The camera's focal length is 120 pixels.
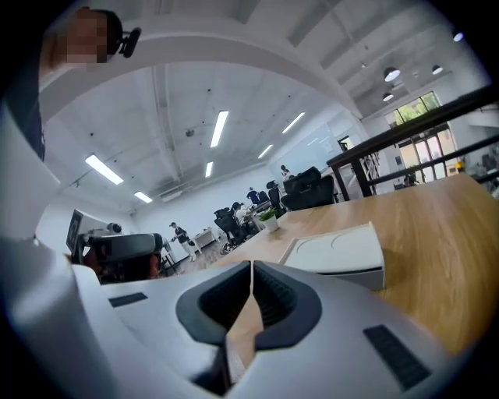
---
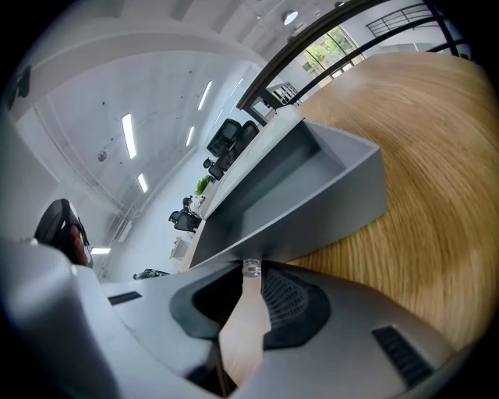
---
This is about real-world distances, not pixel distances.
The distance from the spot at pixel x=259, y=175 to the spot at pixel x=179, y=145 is 6.6m.
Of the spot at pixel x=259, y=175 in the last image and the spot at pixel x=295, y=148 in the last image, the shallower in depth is the spot at pixel x=295, y=148 in the last image.
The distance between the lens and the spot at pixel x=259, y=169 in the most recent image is 0.2m.
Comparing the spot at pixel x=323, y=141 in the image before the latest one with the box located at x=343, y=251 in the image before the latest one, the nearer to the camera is the box located at x=343, y=251 in the image before the latest one.
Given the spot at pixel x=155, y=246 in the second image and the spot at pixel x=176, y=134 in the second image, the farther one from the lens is the spot at pixel x=176, y=134 in the second image.
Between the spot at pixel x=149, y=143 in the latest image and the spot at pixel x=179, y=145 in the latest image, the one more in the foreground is the spot at pixel x=149, y=143 in the latest image.
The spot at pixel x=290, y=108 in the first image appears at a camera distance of 3.9m.
